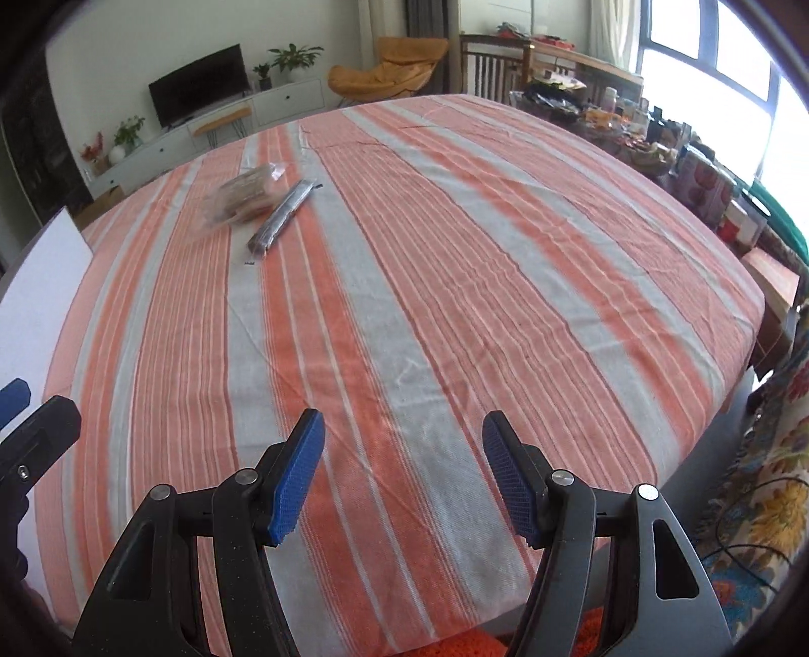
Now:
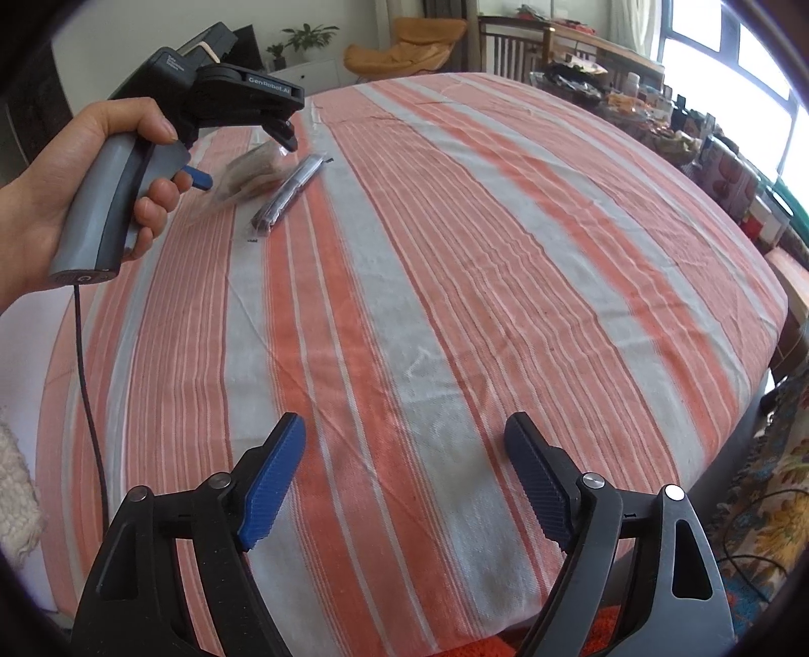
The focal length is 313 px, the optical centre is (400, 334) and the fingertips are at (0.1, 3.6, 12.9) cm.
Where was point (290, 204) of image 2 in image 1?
[283, 229]
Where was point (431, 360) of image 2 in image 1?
[418, 369]
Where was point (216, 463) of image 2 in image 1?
[223, 469]
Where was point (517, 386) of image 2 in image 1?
[496, 391]
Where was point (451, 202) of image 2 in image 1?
[433, 226]
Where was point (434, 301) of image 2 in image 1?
[419, 317]
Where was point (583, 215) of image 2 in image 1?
[557, 232]
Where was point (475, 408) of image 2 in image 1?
[458, 410]
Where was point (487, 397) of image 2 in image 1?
[468, 401]
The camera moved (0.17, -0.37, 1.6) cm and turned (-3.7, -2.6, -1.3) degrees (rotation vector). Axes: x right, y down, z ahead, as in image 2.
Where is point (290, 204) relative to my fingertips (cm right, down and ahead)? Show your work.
Same point in image 1: (283, 229)
Lens distortion: too large to triangulate
Depth ≈ 21.8 cm
Right of the camera ≈ -8.6 cm
Down from the camera ≈ -10.1 cm
From the fingertips = (right, down, depth) - fingertips = (-8.6, -10.1, 21.8) - (0.1, 3.6, 12.9) = (-8.7, -13.7, 8.9) cm
Would closing now pinch that exact spot? no
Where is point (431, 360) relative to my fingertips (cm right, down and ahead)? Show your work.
Same point in image 1: (418, 369)
Lens distortion: small
Corrected for the turn = (418, 369) rotated by (3.7, 2.6, 1.3) degrees = (432, 349)
Disparity in y = 349 - 360 = -11 px
Pixels from centre = 349 - 334 = 15 px
Depth = (focal length · move down - pixels from centre · move ahead) / disparity = (313 · (-0.37) - 15 · 1.6) / (-11) = (-115.81 - 24) / (-11) = -139.81 / (-11) = 12.7 cm
Right of the camera = (x - centre x) · depth / focal length = (431 - 400) · 12.7 / 313 = 1.3 cm
Down from the camera = (y - centre y) · depth / focal length = (360 - 334) · 12.7 / 313 = 1.1 cm
From the fingertips = (right, down, depth) - fingertips = (1.3, 1.1, 12.7) - (0.1, 3.6, 12.9) = (1.2, -2.5, -0.2) cm
Would closing now pinch that exact spot? no
